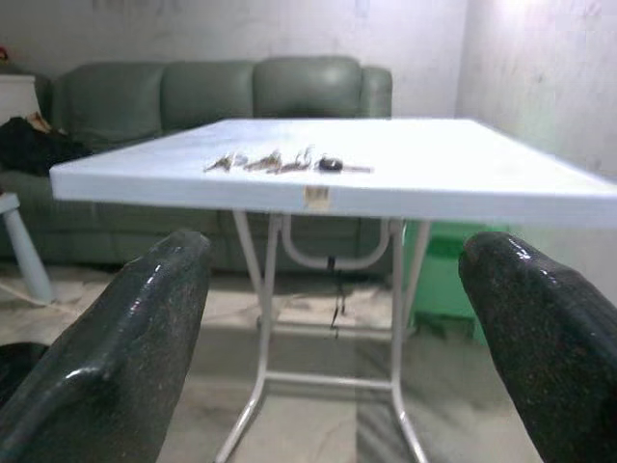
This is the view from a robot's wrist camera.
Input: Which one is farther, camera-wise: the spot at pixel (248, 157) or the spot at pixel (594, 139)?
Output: The spot at pixel (594, 139)
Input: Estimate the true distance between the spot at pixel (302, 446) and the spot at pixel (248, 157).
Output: Roughly 71.3 centimeters
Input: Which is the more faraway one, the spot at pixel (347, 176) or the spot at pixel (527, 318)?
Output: The spot at pixel (347, 176)
